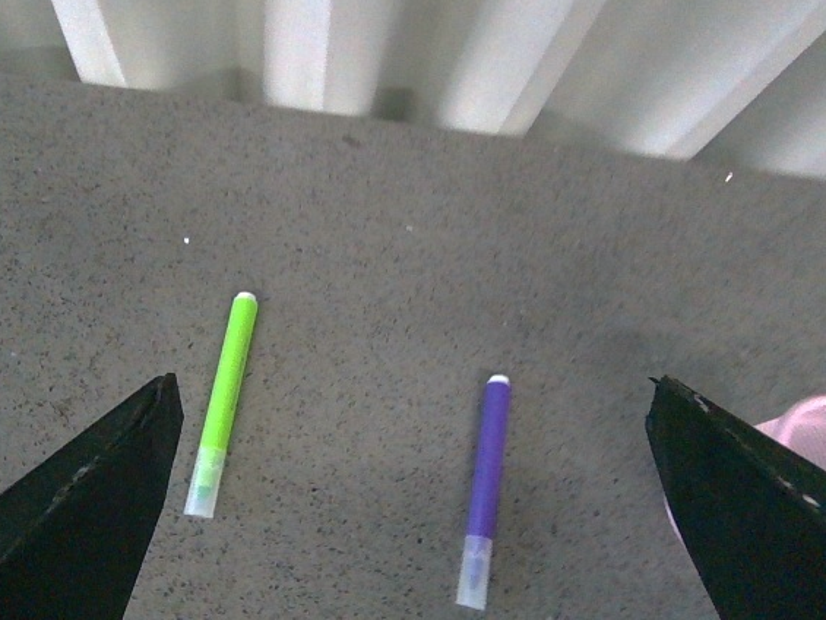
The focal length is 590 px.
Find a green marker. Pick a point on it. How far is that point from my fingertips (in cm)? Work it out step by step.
Where the fingertips would meet: pixel (409, 400), depth ≈ 10.2 cm
Green marker: pixel (220, 416), depth ≈ 33.5 cm
Forward = object depth − fingertip depth = 33.5 − 10.2 = 23.3 cm
Right of the fingertips ≈ -8.8 cm
Down from the fingertips ≈ 5.8 cm
Distance = √(forward² + right² + down²) = √(23.3² + (-8.8)² + 5.8²) = 25.6 cm
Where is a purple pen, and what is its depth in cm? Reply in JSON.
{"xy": [486, 481], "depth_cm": 34.3}
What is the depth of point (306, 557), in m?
0.316
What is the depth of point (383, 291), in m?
0.404
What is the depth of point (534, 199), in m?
0.466
